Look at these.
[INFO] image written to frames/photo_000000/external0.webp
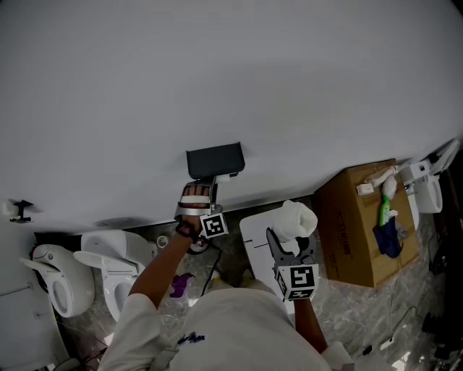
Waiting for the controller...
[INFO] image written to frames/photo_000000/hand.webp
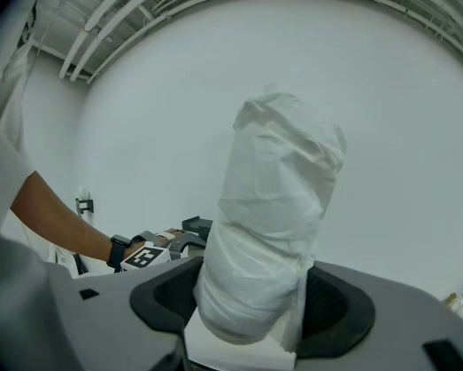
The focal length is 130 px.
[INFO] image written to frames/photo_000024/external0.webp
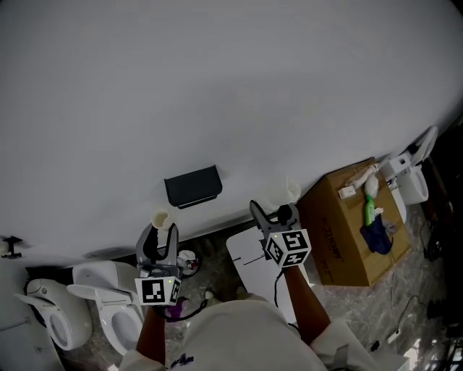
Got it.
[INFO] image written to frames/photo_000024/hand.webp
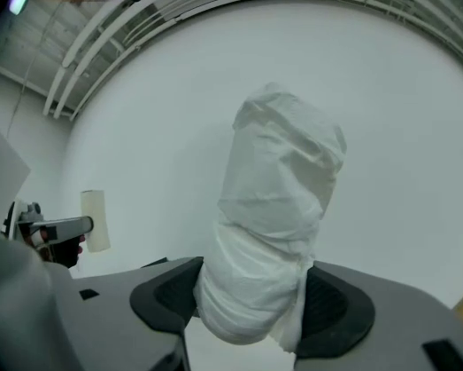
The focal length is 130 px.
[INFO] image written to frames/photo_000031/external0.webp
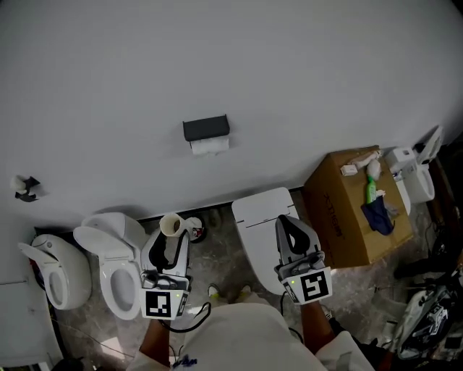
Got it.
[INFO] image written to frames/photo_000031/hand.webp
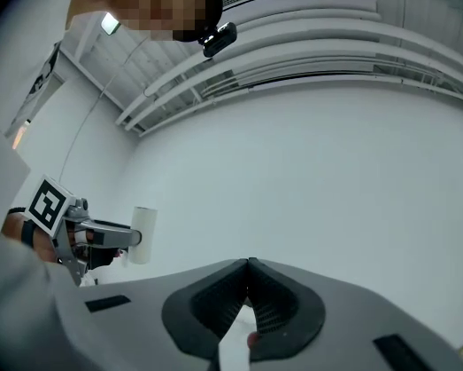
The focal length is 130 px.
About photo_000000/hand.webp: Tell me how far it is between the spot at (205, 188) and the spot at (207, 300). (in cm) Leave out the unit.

39.4

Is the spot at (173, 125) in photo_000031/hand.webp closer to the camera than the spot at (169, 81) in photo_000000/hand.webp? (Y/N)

N.

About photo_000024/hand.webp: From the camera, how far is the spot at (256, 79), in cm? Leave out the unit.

35.9

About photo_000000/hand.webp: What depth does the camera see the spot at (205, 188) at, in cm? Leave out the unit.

45.9

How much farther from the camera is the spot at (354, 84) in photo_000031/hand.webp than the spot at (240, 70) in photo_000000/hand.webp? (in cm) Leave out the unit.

22.7

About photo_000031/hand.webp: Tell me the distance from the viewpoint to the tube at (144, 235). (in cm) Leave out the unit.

20.8

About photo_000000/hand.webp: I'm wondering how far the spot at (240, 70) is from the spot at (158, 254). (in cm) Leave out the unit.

63.8

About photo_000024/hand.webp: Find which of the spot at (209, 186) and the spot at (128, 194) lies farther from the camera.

spot at (128, 194)

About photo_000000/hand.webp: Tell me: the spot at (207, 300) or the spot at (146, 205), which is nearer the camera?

spot at (207, 300)

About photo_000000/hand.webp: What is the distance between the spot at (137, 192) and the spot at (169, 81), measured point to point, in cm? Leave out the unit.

55.6

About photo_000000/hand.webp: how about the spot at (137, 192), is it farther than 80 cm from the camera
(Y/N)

N.

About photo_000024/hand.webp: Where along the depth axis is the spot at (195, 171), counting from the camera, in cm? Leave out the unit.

36.6

